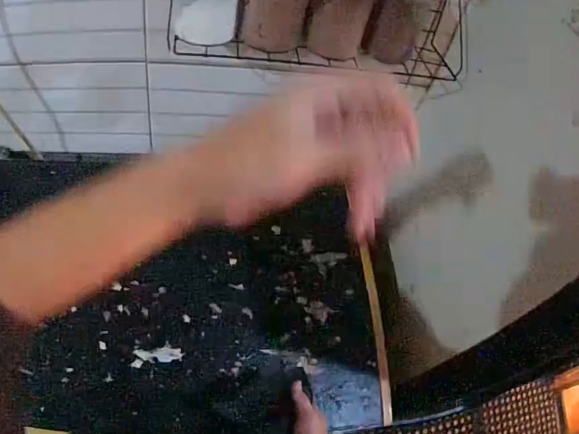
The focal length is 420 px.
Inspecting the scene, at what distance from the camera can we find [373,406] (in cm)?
66.7

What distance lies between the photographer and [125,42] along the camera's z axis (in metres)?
0.627

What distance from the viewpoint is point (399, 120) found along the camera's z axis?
20.9 centimetres

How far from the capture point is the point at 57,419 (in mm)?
527

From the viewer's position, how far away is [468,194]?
0.689m

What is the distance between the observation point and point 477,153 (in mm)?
660

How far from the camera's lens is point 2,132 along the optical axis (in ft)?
2.403

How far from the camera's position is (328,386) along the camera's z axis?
0.666 meters

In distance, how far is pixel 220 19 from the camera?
520 mm
